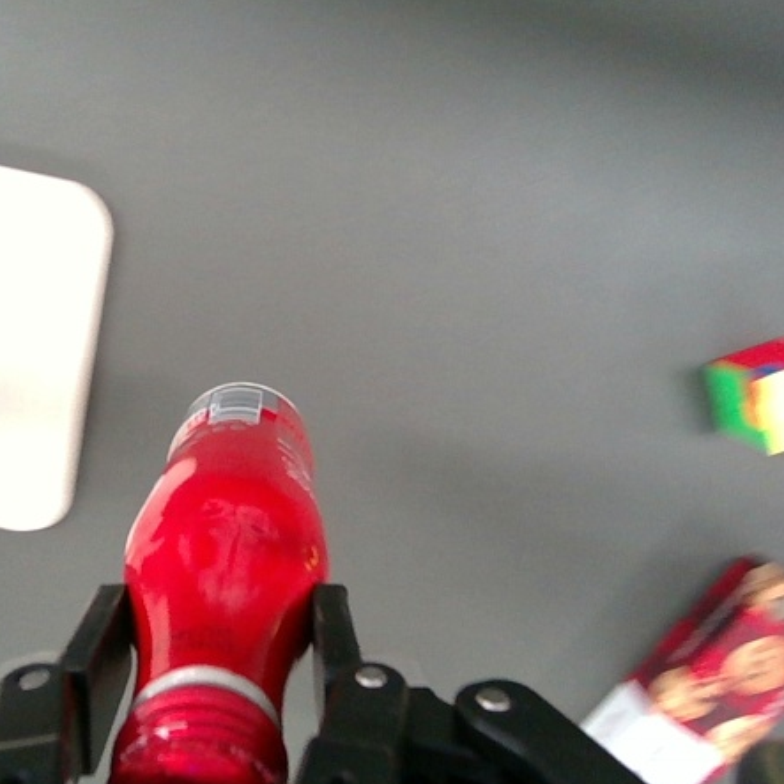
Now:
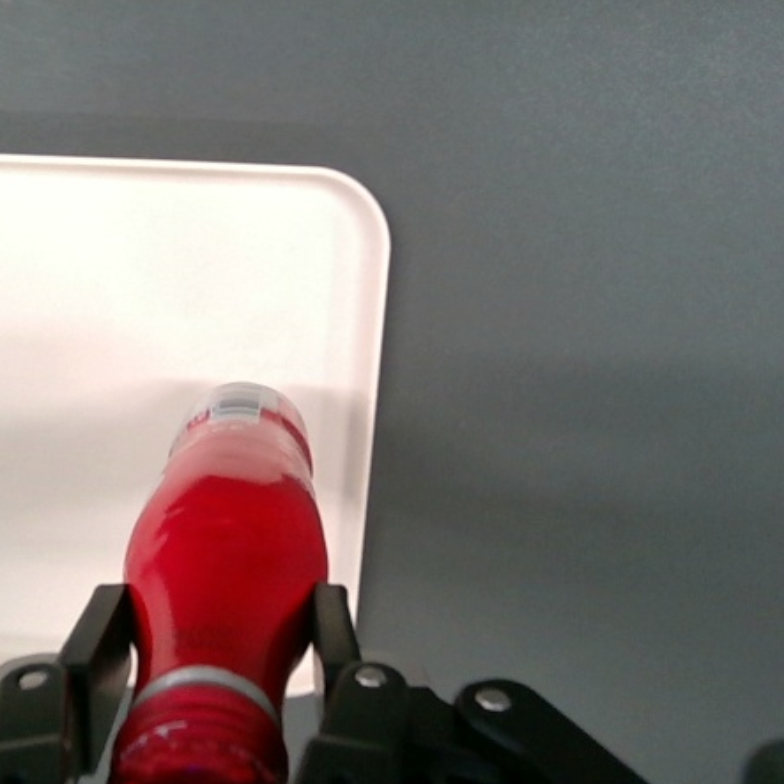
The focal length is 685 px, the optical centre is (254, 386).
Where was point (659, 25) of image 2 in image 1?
[283, 134]
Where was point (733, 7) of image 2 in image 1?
[326, 132]
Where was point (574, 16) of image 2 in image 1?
[233, 119]
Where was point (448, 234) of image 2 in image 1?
[149, 239]
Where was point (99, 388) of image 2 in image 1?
out of view
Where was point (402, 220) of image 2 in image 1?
[121, 225]
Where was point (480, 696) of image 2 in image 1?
on the gripper
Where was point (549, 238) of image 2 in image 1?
[211, 251]
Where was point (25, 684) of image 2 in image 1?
on the gripper
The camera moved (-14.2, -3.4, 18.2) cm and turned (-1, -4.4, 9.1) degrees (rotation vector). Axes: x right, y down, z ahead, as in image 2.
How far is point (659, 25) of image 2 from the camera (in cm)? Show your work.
In image 1: (283, 134)
Lens distortion: small
With the camera's turn undone = (283, 134) rotated by (1, 4.4, -9.1) degrees = (294, 114)
Shift in x = 294 - 659 = -365 px
Pixels from centre = 294 - 254 = 40 px
Depth = (focal length * move right - pixels from centre * move ahead) / shift = (685 * (-14.2) - 40 * 18.2) / (-365) = (-9727 - 728) / (-365) = -10455 / (-365) = 28.6 cm
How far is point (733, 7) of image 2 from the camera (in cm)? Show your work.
In image 1: (326, 132)
Lens distortion: small
With the camera's turn undone = (326, 132) rotated by (1, 4.4, -9.1) degrees = (337, 103)
Shift in x = 337 - 733 = -396 px
Pixels from centre = 337 - 254 = 83 px
Depth = (focal length * move right - pixels from centre * move ahead) / shift = (685 * (-14.2) - 83 * 18.2) / (-396) = (-9727 - 1510.6) / (-396) = -11237.6 / (-396) = 28.4 cm
